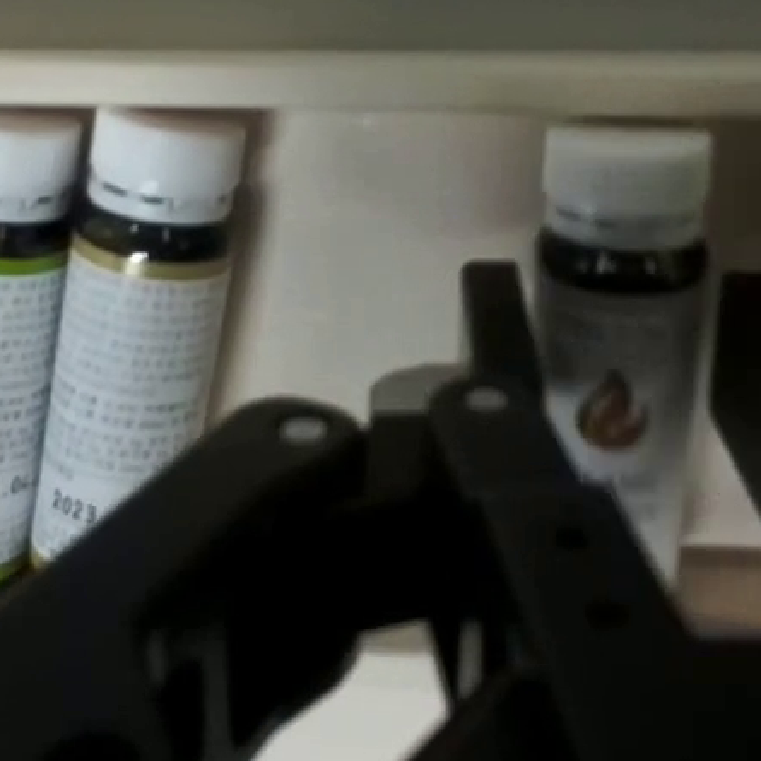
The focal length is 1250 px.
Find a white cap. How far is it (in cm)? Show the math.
Position in the image: (159, 156)
Endpoints: (89, 160), (240, 175)
Size in the image = √((240 - 89)² + (175 - 160)²) = 152 px
Actual size ≈ 2.2 cm
Depth = focal length × actual size / size in the image = 1250 × 2.2 / 152 = 18.1 cm
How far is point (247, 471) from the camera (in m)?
0.113
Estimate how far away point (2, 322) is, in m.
0.185
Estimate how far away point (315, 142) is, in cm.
19.3
